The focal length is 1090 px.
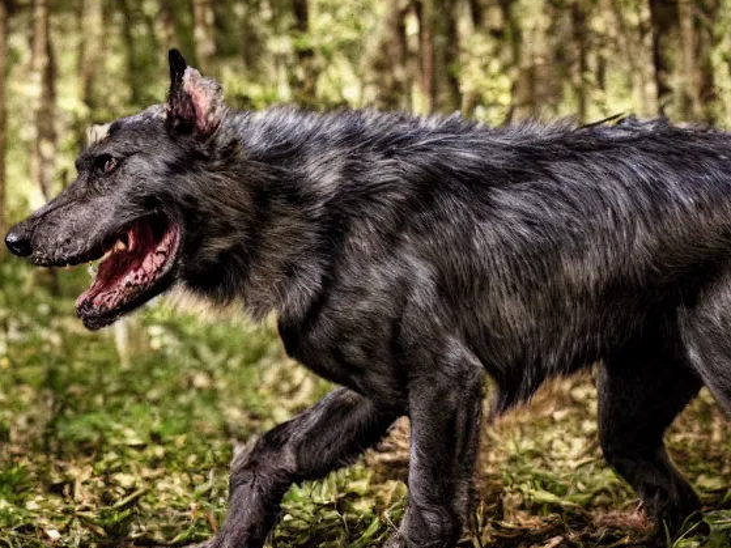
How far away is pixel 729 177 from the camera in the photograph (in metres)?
4.32

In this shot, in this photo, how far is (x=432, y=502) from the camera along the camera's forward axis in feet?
14.2

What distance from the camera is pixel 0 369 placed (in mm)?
8350

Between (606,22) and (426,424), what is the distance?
5649 mm

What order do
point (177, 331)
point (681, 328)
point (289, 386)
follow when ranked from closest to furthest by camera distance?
1. point (681, 328)
2. point (289, 386)
3. point (177, 331)

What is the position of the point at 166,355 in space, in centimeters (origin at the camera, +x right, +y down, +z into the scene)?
(-163, 66, 892)

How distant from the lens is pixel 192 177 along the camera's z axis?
4.49 metres

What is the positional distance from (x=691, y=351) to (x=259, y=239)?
1.80 m

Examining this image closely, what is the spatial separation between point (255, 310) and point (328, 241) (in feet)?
1.47

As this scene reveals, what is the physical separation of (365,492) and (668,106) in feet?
13.8

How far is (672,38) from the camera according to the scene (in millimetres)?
8468

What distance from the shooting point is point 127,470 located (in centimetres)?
621

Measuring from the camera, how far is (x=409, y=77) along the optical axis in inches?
377

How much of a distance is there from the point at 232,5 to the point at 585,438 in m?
9.26

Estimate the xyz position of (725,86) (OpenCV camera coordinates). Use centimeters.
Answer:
(264, -137, 810)

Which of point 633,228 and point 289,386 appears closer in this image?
point 633,228

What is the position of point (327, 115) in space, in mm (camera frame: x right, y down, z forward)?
(-170, -708, 4904)

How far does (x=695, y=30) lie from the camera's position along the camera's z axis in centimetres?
833

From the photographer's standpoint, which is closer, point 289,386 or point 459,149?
point 459,149

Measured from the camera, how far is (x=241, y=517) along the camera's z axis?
4.84 m

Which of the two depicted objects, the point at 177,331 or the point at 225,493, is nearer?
the point at 225,493

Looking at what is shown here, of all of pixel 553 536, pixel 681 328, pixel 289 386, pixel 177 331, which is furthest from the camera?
pixel 177 331

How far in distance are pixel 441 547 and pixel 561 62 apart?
5.58 meters
